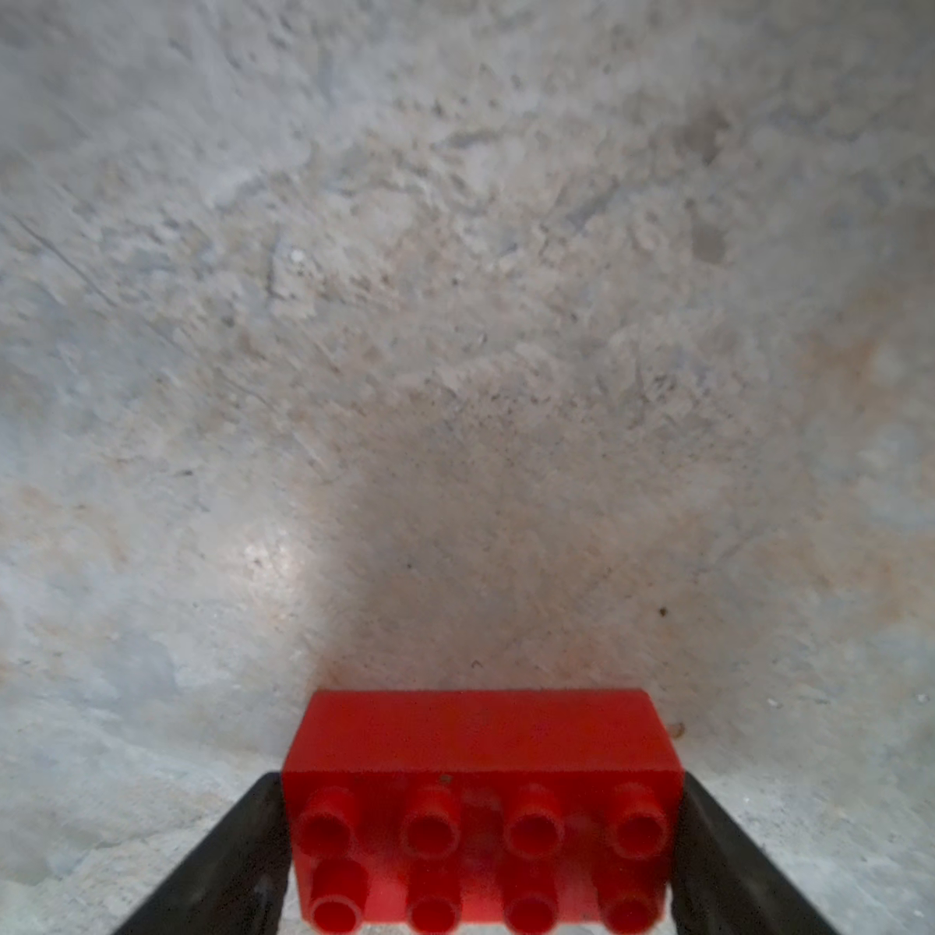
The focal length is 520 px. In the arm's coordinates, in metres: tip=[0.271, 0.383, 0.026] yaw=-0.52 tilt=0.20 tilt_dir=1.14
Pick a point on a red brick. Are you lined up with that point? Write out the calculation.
Red brick: pixel (476, 809)
Spot straight below the gripper: (473, 792)
Error right in the image ≈ 0.000 m
Error up in the image ≈ 0.007 m (measured in the arm's xy plane; from this camera angle, the point appears below the landing spot)
Image right, in the arm's axes = (cos(yaw), sin(yaw)) = (cos(-0.52), sin(-0.52)) = (0.868, -0.497)
Image up, in the arm's axes = (-sin(yaw), cos(yaw)) = (0.497, 0.868)
Move = error right × image right + error up × image up = 0.000 × (0.868, -0.497) + 0.007 × (0.497, 0.868) = (0.003, 0.006) m
Target = tip + move = (0.271, 0.383) + (0.003, 0.006) = (0.274, 0.389) m
Length of the move = √(0.003² + 0.006²) = 0.007 m
Lined up (within 0.02 m)? 0.007 < 0.02, so yes
